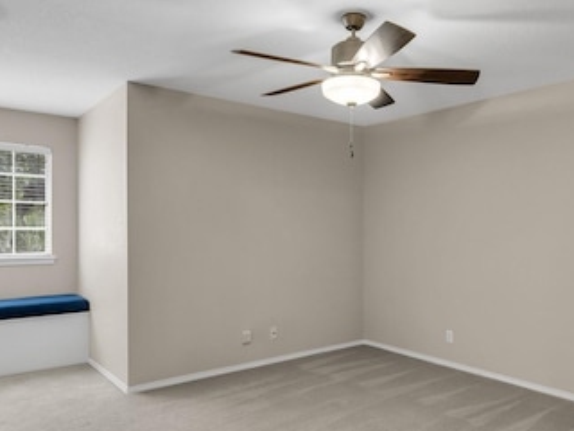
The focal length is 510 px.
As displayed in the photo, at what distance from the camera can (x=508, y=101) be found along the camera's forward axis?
4.18 metres

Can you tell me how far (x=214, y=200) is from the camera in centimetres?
467

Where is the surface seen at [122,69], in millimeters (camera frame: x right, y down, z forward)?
(-1159, -1048, 3879)

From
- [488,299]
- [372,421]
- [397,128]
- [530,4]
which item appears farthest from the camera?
[397,128]

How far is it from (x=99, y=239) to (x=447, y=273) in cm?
325

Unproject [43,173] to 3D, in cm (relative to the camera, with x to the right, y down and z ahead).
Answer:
(-242, -41, 547)

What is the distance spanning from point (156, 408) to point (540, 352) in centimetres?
302

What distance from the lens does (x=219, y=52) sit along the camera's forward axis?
137 inches

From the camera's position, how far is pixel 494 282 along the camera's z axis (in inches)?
168

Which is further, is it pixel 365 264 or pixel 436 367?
pixel 365 264

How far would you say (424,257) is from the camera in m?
4.94

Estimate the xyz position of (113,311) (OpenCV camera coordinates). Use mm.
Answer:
(-1446, 827, 4482)

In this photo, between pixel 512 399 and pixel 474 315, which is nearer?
pixel 512 399

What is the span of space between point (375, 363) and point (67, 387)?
2.71m

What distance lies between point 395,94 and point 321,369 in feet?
8.41

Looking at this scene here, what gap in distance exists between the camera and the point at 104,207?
15.5 ft

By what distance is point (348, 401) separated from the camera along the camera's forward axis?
3790 millimetres

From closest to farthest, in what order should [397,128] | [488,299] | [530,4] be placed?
[530,4], [488,299], [397,128]

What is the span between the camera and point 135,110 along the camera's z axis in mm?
4265

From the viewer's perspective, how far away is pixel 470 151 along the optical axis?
4.50 m

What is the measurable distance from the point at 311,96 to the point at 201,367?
8.42 feet

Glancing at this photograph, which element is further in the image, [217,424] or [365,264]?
[365,264]

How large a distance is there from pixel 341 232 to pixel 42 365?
10.3ft
